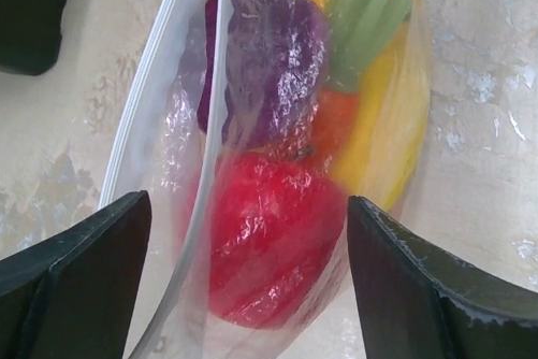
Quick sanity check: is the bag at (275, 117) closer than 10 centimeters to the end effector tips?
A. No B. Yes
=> B
